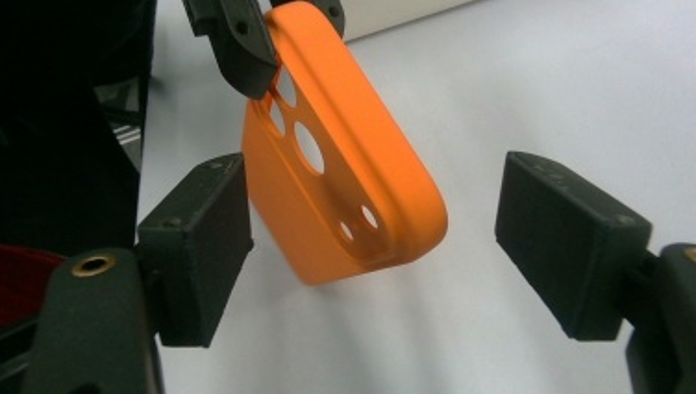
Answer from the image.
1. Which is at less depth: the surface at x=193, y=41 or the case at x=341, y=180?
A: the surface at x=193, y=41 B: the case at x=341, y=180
B
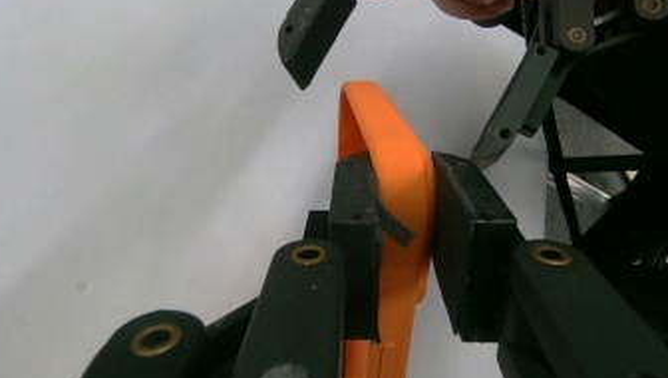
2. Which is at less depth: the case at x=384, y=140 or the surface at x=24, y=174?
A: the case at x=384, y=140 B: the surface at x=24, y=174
A
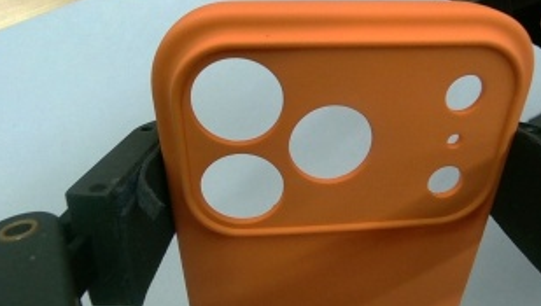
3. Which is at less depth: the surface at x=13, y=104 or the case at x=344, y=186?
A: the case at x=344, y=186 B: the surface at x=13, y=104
A
